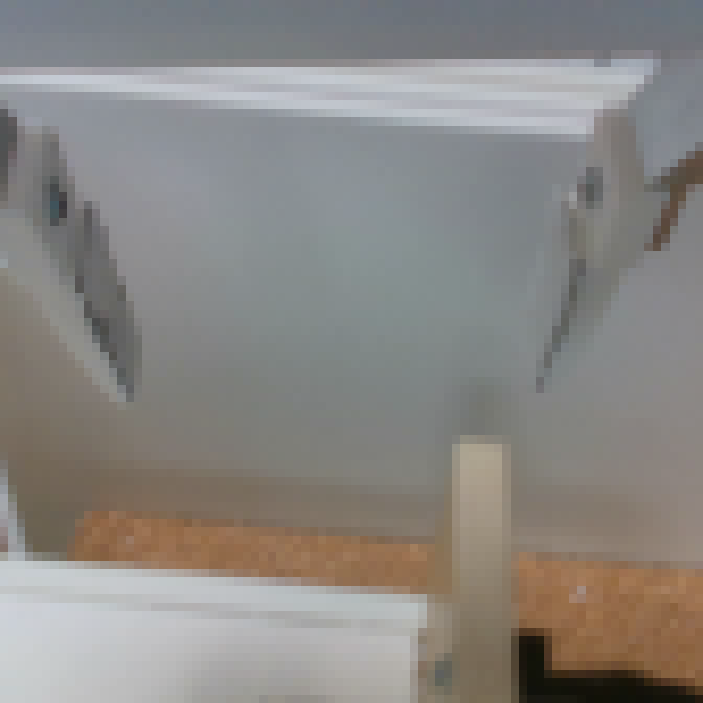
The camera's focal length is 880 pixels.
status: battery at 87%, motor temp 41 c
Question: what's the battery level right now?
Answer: 87%

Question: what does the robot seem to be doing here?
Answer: it looks like the open gripper is reaching toward a pale upright post, maybe to grab it.

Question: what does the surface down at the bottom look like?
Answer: a speckled brown, cork-like surface

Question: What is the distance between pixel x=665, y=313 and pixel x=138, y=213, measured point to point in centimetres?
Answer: 19.3 cm or so.

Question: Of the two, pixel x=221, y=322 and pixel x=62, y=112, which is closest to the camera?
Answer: Going with pixel x=62, y=112.

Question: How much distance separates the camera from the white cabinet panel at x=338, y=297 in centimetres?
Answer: I'd say 33.1 cm.

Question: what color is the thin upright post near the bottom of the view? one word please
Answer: beige

